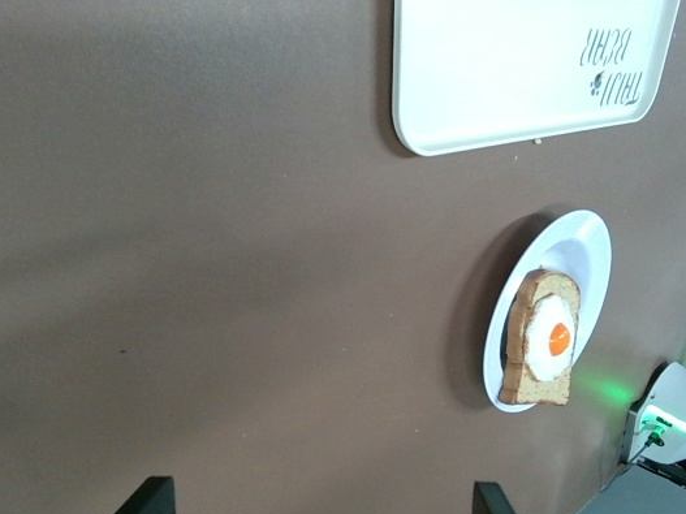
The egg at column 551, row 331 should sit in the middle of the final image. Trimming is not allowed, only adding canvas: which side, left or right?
right
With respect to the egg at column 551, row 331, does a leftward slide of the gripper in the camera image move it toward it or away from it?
away from it
